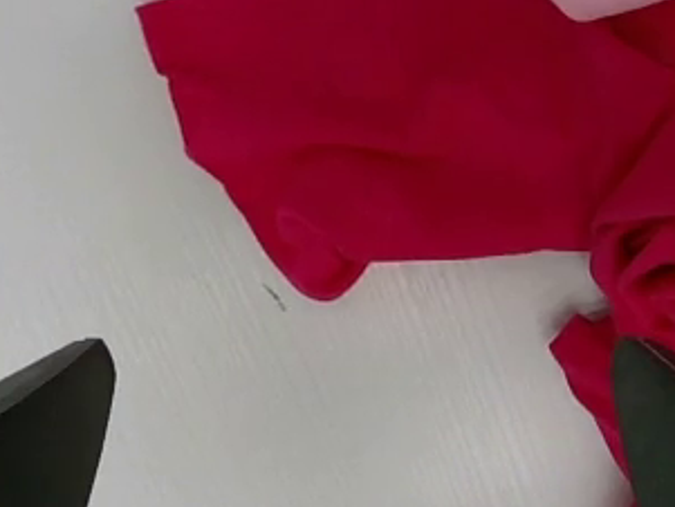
Please compare the surface at (1, 158) and the crimson t-shirt located at (409, 86) and say which is nearer to the camera. Format: JSON
Answer:
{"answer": "crimson t-shirt located at (409, 86)"}
